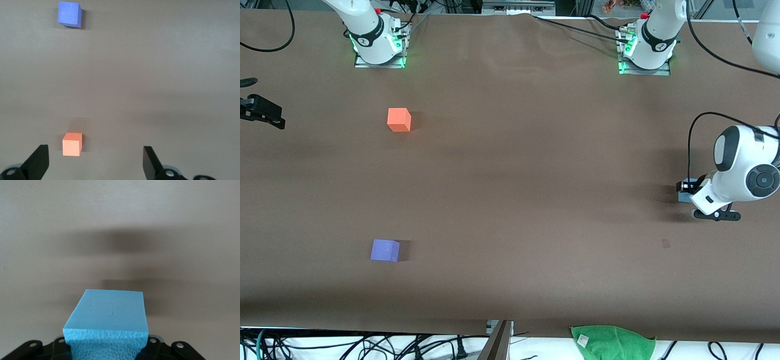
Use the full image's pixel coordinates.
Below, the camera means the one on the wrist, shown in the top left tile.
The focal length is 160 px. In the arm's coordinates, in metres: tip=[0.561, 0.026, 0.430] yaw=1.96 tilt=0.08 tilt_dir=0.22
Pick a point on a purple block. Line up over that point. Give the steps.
Purple block: at (70, 14)
Spot straight below the gripper: (105, 84)
Error right in the image ≈ -0.102 m
Error up in the image ≈ 0.223 m
Image right, in the arm's axes = (cos(yaw), sin(yaw)) = (cos(1.96), sin(1.96)) = (-0.379, 0.925)
Image up, in the arm's axes = (-sin(yaw), cos(yaw)) = (-0.925, -0.379)
Move = error right × image right + error up × image up = -0.102 × (-0.379, 0.925) + 0.223 × (-0.925, -0.379) = (-0.168, -0.179) m
Goal = tip + move = (0.561, 0.026) + (-0.168, -0.179) = (0.393, -0.153) m
Distance to move = √((-0.168)² + (-0.179)²) = 0.245 m
Lined up before the move (within 0.02 m)? 0.245 ≥ 0.02, so no
